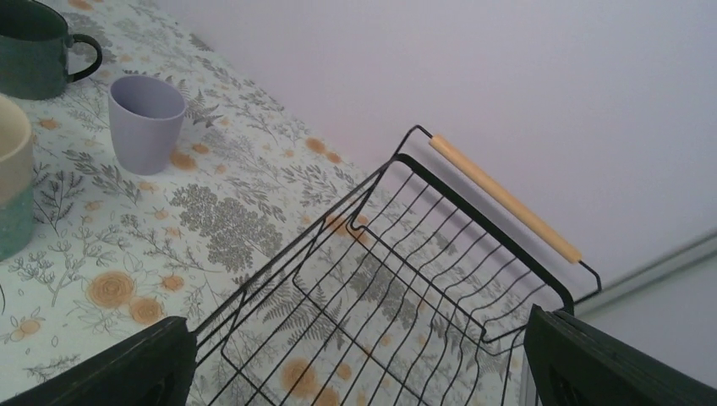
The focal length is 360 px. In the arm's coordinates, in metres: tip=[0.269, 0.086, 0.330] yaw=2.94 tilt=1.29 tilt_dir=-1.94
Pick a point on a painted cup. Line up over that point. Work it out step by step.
Painted cup: at (16, 133)
Going straight down, the gripper lands: below the picture
Offset right in the picture ≈ -0.215 m
Offset up in the picture ≈ 0.200 m
Picture right, in the arm's axes = (cos(yaw), sin(yaw)) = (cos(2.94), sin(2.94)) = (-0.980, 0.200)
Picture up, in the arm's axes = (-sin(yaw), cos(yaw)) = (-0.200, -0.980)
Move = offset right * picture right + offset up * picture up = -0.215 * (-0.980, 0.200) + 0.200 * (-0.200, -0.980) = (0.171, -0.239) m
Goal = tip + move = (0.269, 0.086) + (0.171, -0.239) = (0.440, -0.153) m
Distance to move = sqrt(0.171^2 + (-0.239)^2) = 0.294 m
Lined up before the move (within 0.02 m)? 0.294 >= 0.02, so no
